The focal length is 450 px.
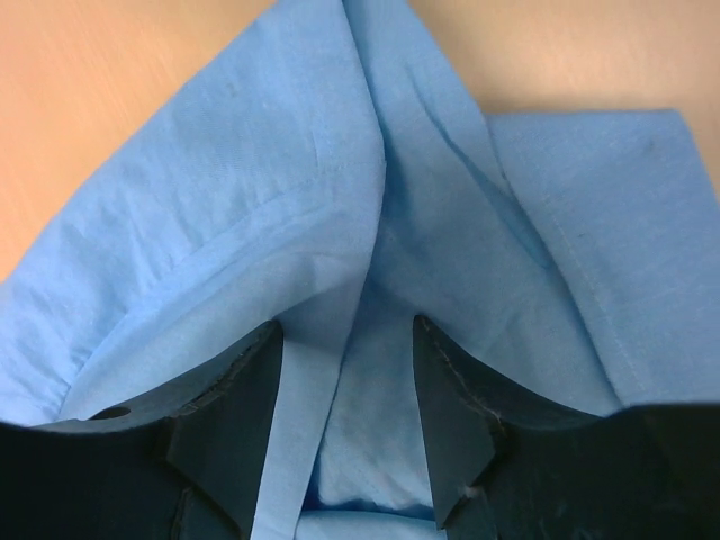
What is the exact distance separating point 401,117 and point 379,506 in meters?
0.138

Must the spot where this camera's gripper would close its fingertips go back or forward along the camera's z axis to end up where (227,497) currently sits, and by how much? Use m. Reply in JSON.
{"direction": "back", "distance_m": 0.058}

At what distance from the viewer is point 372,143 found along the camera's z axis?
0.132m

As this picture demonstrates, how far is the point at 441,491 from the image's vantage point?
0.332ft

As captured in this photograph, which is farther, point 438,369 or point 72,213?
point 72,213

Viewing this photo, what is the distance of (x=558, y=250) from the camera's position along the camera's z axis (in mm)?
125

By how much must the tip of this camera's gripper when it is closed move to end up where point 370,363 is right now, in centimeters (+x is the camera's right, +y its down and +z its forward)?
(0.8, 1.2, 0.6)

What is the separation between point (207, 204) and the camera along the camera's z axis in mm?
157

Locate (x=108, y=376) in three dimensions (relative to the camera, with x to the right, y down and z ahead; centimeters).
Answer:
(-10.5, 4.3, 18.3)

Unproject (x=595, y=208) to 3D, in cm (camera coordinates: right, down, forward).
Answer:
(6.4, -1.8, 12.0)

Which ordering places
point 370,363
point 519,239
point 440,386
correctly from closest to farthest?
1. point 440,386
2. point 519,239
3. point 370,363

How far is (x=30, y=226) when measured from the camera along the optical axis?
0.193 metres

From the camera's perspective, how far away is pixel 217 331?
0.161m

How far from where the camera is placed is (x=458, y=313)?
0.143 meters

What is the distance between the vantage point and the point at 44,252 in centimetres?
18.3

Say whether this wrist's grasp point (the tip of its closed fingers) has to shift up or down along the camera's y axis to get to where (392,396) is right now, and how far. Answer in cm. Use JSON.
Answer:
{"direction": "down", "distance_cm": 2.4}

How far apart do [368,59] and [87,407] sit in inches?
7.10

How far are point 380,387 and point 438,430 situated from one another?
53 mm

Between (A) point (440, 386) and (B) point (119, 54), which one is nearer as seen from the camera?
(A) point (440, 386)

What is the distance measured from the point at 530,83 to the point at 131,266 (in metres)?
0.156

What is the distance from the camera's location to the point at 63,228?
0.583 feet

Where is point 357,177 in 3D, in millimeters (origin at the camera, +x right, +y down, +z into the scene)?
(-1, -29, 136)

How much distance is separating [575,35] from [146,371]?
186mm

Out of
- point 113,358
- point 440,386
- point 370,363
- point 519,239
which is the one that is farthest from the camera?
point 113,358

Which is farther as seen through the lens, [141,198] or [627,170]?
[141,198]

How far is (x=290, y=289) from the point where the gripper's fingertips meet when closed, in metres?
0.023

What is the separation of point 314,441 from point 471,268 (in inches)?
3.48
